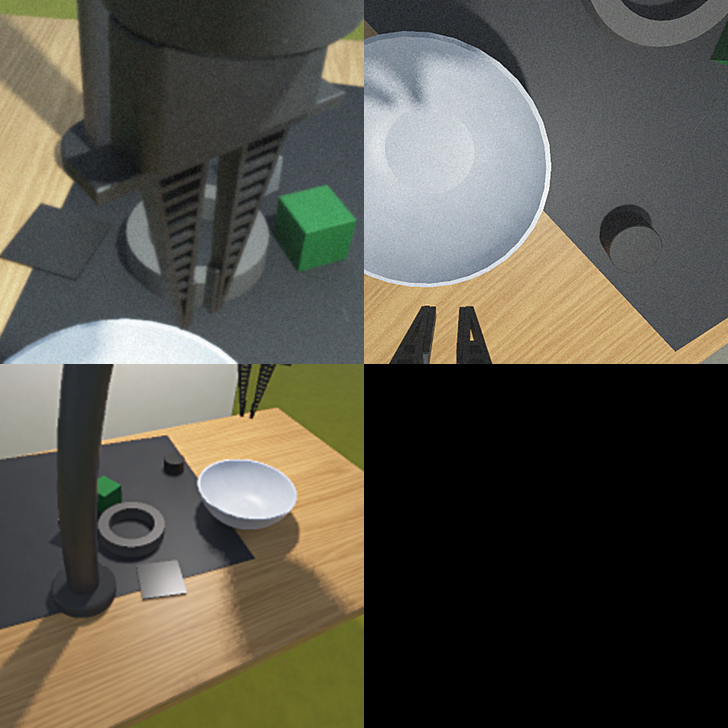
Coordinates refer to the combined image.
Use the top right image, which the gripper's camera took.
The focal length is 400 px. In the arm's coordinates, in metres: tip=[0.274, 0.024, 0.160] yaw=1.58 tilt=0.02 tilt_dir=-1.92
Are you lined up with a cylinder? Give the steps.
Cylinder: at (630, 242)
Where the gripper would land: (467, 179)
Error right in the image: about 0.128 m
Error up in the image: about -0.040 m
Image right, in the arm's axes = (cos(yaw), sin(yaw)) = (cos(1.58), sin(1.58)) = (-0.009, 1.000)
Image up, in the arm's axes = (-sin(yaw), cos(yaw)) = (-1.000, -0.009)
Move = error right * image right + error up * image up = 0.128 * (-0.009, 1.000) + (-0.040) * (-1.000, -0.009) = (0.039, 0.128) m
Target = tip + move = (0.274, 0.024) + (0.039, 0.128) = (0.313, 0.152) m
Length of the move = sqrt(0.039^2 + 0.128^2) = 0.134 m
Lined up (within 0.02 m)? 0.134 >= 0.02, so no
